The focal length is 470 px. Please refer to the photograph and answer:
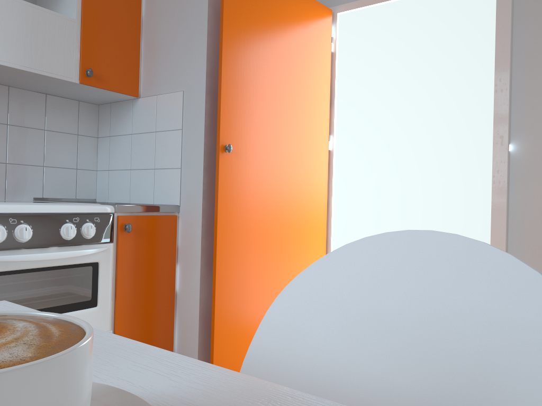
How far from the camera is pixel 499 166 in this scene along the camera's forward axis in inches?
87.6

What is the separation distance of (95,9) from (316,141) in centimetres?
132

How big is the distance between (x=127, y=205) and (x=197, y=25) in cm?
91

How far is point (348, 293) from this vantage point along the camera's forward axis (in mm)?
502

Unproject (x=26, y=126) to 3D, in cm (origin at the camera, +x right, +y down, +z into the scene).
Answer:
(-114, -35, 232)

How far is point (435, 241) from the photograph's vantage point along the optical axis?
433 millimetres

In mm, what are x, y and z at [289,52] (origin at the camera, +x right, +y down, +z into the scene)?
(171, -760, 2451)

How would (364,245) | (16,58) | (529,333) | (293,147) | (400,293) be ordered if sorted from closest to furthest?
(529,333), (400,293), (364,245), (16,58), (293,147)

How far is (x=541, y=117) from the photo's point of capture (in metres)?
2.15

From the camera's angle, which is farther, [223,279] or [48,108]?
[48,108]

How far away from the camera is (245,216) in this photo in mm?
2221

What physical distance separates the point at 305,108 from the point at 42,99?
1363 mm

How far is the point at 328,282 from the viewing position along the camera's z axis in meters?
0.53

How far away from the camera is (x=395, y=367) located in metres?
0.42

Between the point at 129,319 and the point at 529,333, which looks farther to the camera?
the point at 129,319

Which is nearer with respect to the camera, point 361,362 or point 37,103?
point 361,362

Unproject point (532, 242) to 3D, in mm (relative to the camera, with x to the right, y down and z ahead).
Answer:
(1270, 206, 2164)

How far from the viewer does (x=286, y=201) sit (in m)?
2.45

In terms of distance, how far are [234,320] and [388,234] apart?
1786 millimetres

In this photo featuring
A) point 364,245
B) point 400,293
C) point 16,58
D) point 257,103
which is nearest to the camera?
point 400,293

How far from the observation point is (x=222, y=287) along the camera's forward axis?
2.11 m

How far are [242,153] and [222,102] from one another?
0.83ft

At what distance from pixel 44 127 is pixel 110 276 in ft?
3.13
